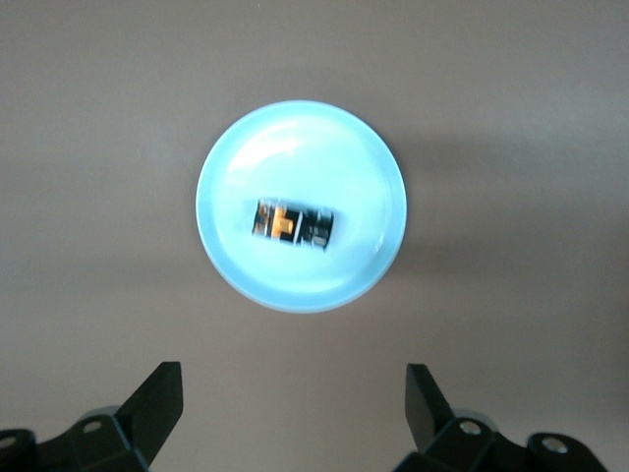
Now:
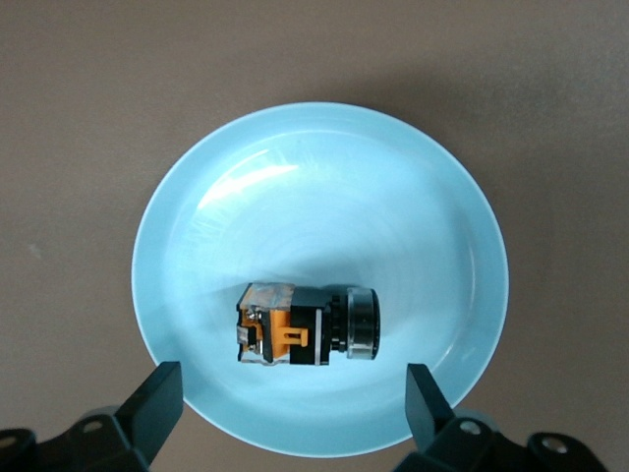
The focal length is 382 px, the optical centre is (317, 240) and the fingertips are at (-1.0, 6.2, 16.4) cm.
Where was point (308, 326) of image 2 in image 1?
[294, 220]
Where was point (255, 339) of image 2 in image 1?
[263, 222]
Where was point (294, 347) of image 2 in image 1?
[283, 233]
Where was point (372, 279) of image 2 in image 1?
[334, 206]
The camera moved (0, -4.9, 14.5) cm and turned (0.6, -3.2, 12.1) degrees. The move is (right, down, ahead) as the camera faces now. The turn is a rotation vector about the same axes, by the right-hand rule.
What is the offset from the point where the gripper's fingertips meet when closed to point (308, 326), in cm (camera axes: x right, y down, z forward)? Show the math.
Same point in image 1: (294, 220)
Lens distortion: small
Corrected for the turn = (294, 220) rotated by (-0.6, 3.2, -12.1) degrees = (312, 227)
Parallax in y = 227 - 326 = -99 px
Pixels from centre = 227 - 240 = -13 px
Depth = (focal length × move down - pixels from centre × move ahead) / parallax = (382 × (-4.9) - (-13) × 14.5) / (-99) = (-1871.8 - (-188.5)) / (-99) = -1683.3 / (-99) = 17.0 cm
Right of the camera = (x - centre x) × depth / focal length = (308 - 317) × 17.0 / 382 = -0.4 cm
Down from the camera = (y - centre y) × depth / focal length = (326 - 240) × 17.0 / 382 = 3.8 cm
Offset = (right, down, depth) - fingertips = (-0.4, 3.8, 17.0) - (-1.0, 6.2, 16.4) = (0.6, -2.4, 0.6) cm
Between the fingers? no
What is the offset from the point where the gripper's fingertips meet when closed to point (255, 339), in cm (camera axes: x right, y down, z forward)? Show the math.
Same point in image 1: (263, 222)
Lens distortion: small
Corrected for the turn = (263, 222) rotated by (-0.6, 3.2, -12.1) degrees = (282, 235)
Parallax in y = 235 - 339 = -104 px
Pixels from centre = 235 - 240 = -5 px
Depth = (focal length × move down - pixels from centre × move ahead) / parallax = (382 × (-4.9) - (-5) × 14.5) / (-104) = (-1871.8 - (-72.5)) / (-104) = -1799.3 / (-104) = 17.3 cm
Right of the camera = (x - centre x) × depth / focal length = (255 - 317) × 17.3 / 382 = -2.8 cm
Down from the camera = (y - centre y) × depth / focal length = (339 - 240) × 17.3 / 382 = 4.5 cm
Offset = (right, down, depth) - fingertips = (-2.8, 4.5, 17.3) - (-1.0, 6.2, 16.4) = (-1.8, -1.7, 0.9) cm
Between the fingers? maybe
